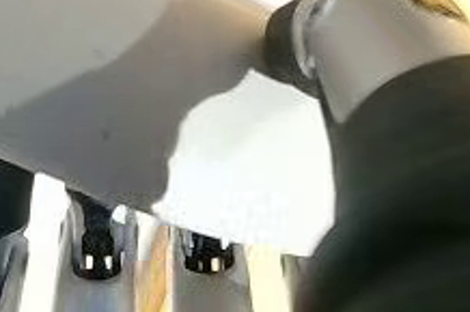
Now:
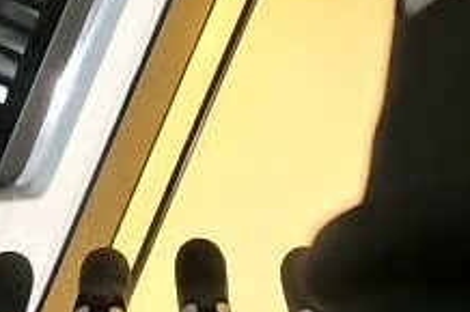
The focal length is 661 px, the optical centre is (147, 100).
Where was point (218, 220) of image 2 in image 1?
hidden
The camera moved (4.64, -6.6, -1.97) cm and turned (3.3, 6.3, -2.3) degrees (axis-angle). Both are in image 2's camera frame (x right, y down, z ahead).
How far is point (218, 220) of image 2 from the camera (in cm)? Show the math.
In image 1: hidden, so can't triangulate
Depth ≈ 52.1 cm
